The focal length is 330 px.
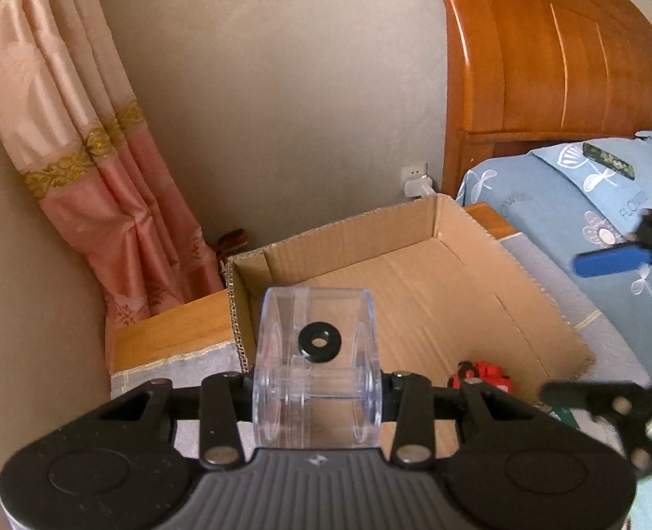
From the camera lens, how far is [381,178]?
36.93 inches

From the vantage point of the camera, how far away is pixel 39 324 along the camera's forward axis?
0.367 metres

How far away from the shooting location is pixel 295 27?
0.603 metres

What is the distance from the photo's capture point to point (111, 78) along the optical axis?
399 mm

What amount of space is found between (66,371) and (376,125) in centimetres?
90.5

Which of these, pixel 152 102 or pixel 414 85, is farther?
pixel 414 85

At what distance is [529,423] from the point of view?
0.196 feet

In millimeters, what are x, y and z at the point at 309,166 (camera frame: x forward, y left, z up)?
(860, 44, 268)

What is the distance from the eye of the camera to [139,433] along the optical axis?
5.8 cm

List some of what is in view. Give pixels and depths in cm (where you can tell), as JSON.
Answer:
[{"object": "clear plastic dispenser", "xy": [316, 364]}, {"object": "dark flat case", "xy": [608, 161]}, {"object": "wooden headboard", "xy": [540, 61], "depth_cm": 57.5}, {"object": "blue patterned cover", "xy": [584, 197], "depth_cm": 58.3}, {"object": "open cardboard box", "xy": [409, 268], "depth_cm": 35.9}]

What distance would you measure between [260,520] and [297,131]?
840mm

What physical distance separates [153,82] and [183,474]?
2.650ft

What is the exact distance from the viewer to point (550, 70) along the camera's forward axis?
59.0 cm

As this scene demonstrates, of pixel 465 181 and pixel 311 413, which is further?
pixel 465 181

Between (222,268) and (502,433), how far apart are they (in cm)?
84.9

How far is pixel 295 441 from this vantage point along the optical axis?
3.41 inches

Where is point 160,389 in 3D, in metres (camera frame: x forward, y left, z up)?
(0.081, 0.048, -0.036)

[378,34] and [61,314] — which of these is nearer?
[61,314]
